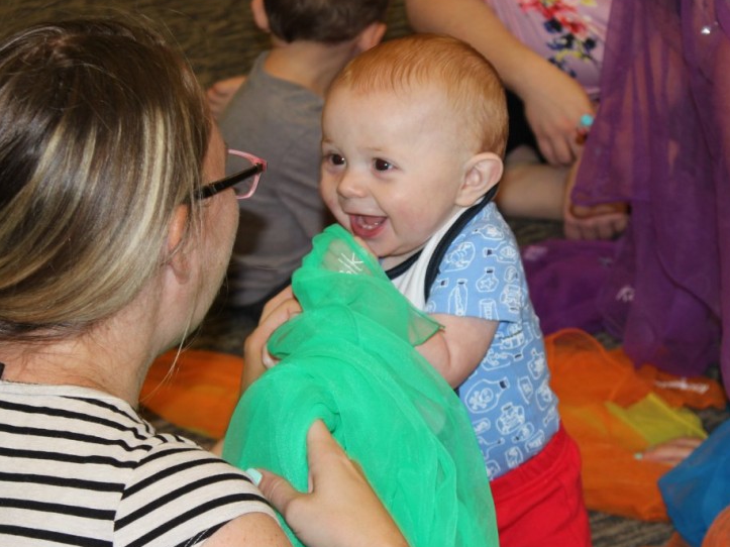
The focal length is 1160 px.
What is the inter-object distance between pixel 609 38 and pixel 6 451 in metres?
1.32

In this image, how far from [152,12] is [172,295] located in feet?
7.86

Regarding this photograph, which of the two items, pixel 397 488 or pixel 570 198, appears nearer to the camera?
pixel 397 488

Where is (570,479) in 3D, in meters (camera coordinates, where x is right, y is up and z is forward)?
(0.25, -0.25, 1.41)

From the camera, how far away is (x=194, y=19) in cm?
325

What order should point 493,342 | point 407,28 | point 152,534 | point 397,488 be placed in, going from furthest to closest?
point 407,28 → point 493,342 → point 397,488 → point 152,534

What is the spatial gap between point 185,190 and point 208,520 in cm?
27

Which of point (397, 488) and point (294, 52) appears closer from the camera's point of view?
point (397, 488)

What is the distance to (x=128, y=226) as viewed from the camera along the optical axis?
91 centimetres

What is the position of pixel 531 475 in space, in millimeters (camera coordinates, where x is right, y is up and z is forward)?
(198, -240, 1372)

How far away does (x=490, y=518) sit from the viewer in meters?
1.16

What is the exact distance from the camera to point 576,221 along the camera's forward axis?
7.75 feet

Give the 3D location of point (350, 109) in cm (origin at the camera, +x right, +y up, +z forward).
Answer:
(-1, 17, 123)

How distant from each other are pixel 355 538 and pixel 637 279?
121 centimetres

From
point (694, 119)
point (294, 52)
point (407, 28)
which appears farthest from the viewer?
point (407, 28)

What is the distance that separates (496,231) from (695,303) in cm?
84

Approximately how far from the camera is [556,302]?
2189mm

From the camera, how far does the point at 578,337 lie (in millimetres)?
2075

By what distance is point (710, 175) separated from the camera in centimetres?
185

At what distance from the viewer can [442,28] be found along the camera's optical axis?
2.25 m

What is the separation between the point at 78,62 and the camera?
0.94 meters

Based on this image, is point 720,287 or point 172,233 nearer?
point 172,233

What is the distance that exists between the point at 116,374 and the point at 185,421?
105 cm
